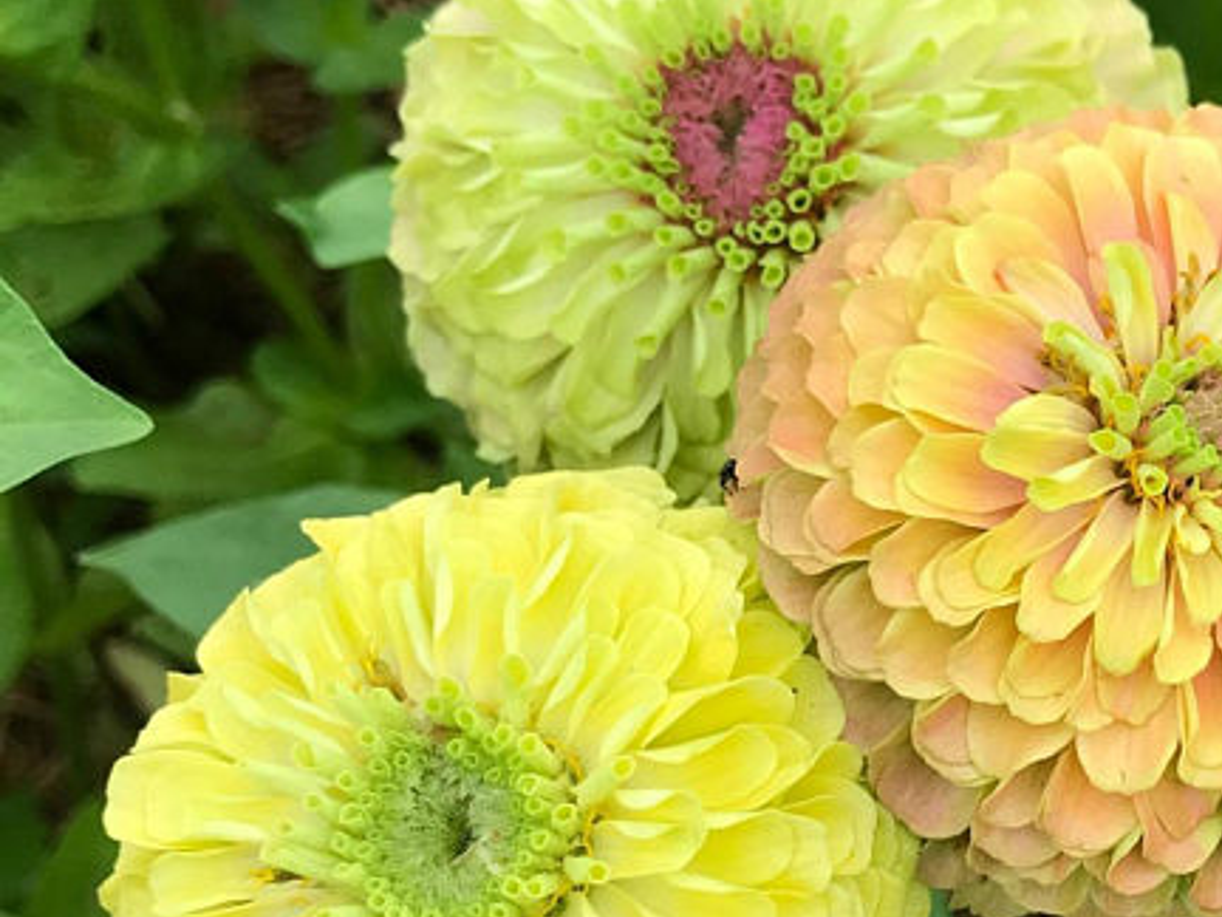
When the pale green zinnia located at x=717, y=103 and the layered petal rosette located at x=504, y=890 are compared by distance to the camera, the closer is the layered petal rosette.
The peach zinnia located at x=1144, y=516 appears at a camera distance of 25.0 cm.
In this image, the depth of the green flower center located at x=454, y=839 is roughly 25.4 cm.
